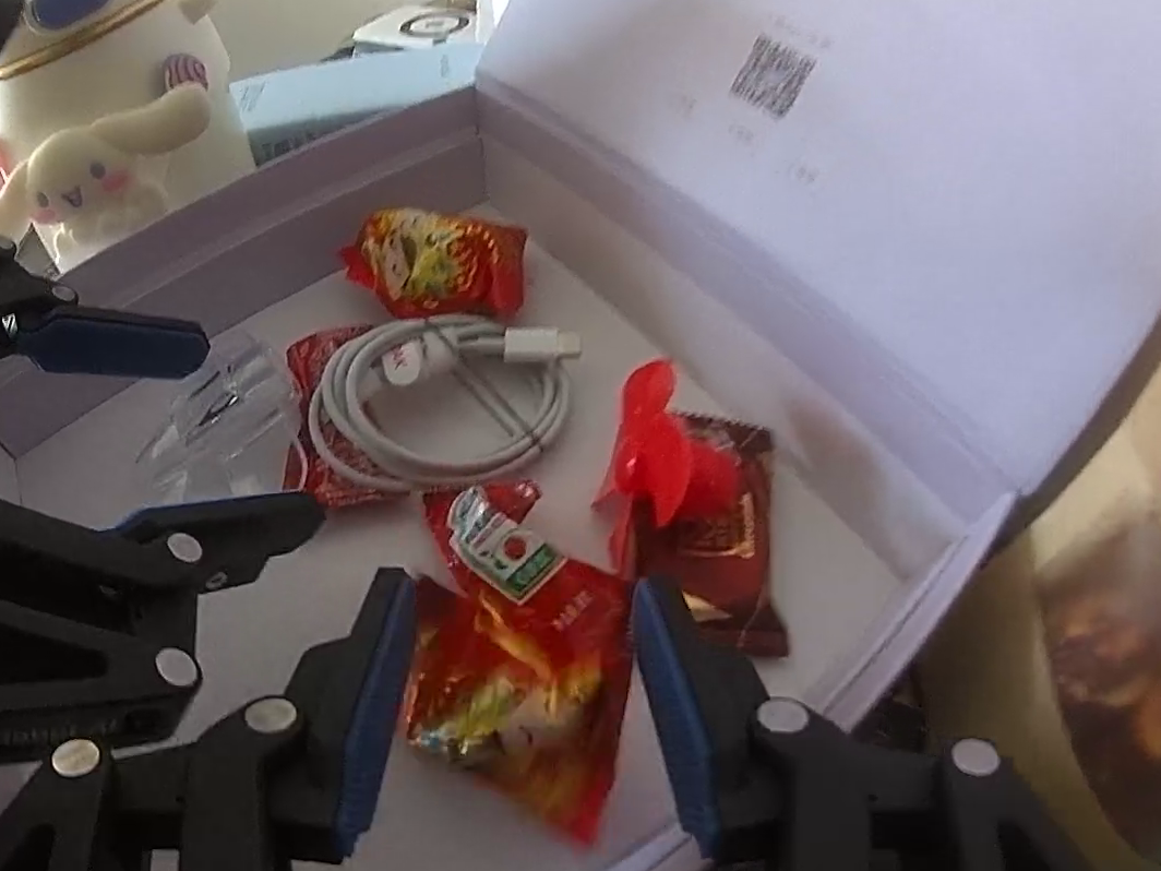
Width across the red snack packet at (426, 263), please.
Around 34 millimeters.

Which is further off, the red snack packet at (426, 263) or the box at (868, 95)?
The red snack packet.

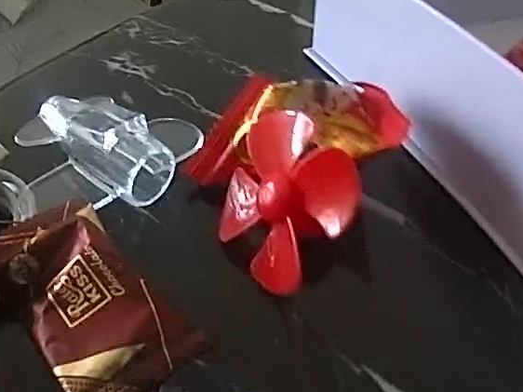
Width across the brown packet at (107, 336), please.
Around 35 millimeters.

